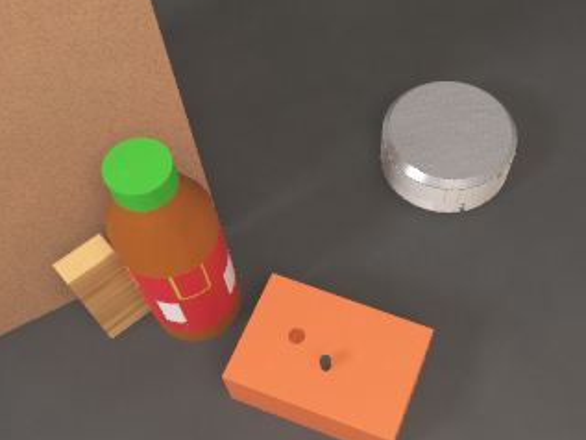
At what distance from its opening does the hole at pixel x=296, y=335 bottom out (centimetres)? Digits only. 0.9
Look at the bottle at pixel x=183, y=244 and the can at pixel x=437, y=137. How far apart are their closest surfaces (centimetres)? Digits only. 11.7
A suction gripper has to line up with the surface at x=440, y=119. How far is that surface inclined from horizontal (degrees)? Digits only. 0
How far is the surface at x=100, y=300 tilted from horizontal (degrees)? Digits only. 90
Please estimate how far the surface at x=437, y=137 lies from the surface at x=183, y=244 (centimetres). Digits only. 18.6
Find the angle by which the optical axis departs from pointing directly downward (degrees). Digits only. 32
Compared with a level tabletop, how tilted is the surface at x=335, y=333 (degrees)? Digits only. 0
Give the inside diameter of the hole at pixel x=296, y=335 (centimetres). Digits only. 0.9
